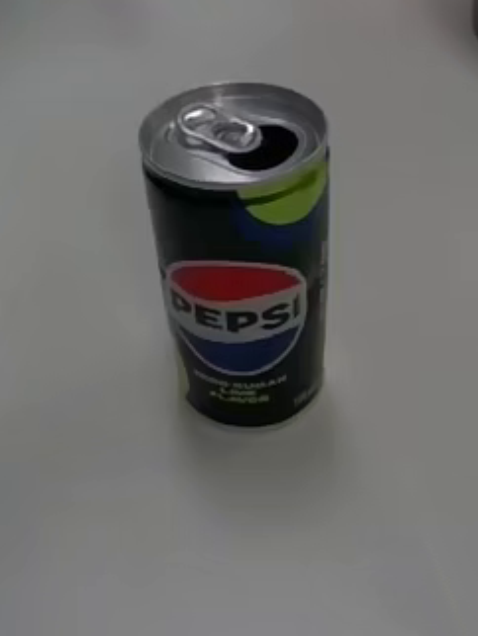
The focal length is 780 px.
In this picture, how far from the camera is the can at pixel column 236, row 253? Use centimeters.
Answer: 20.6 cm.
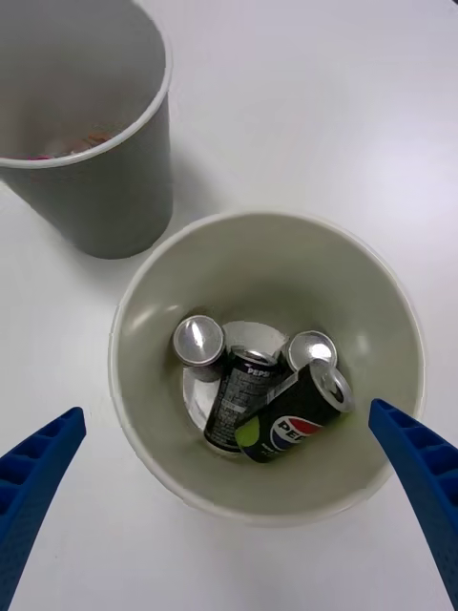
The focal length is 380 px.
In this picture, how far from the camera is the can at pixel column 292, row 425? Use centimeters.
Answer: 28.8 cm.
